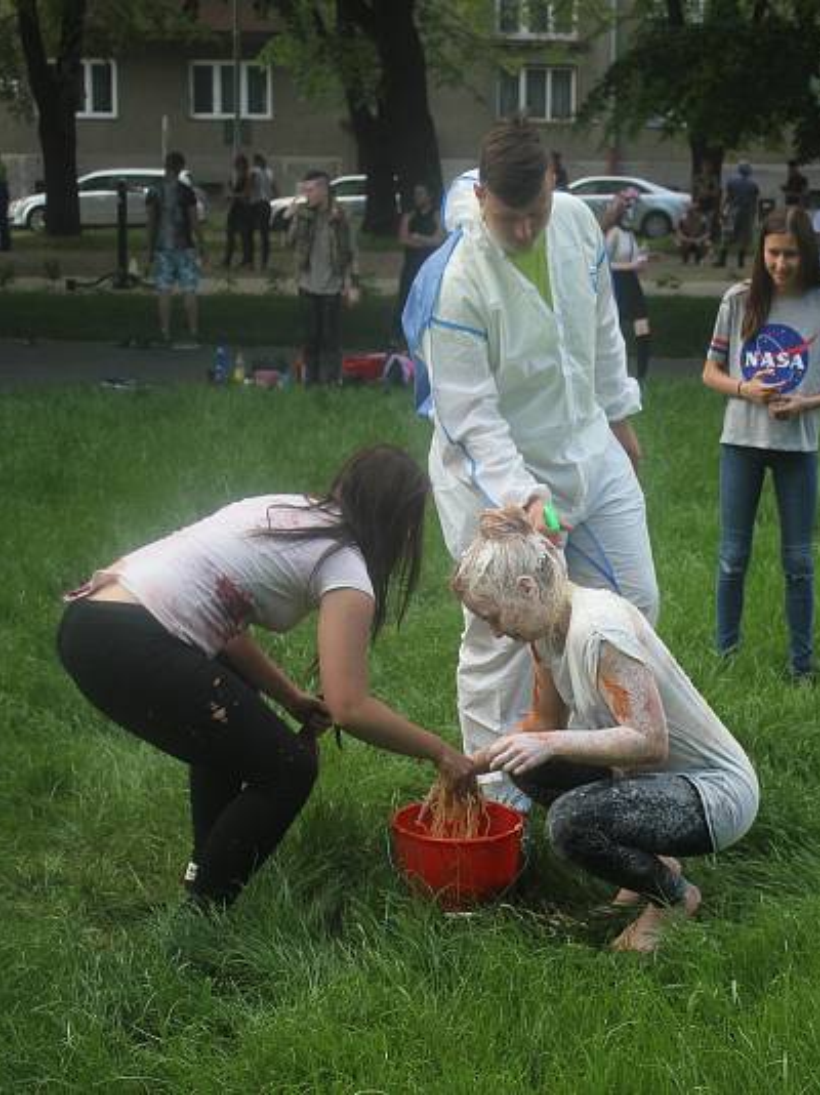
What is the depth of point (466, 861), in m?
4.809
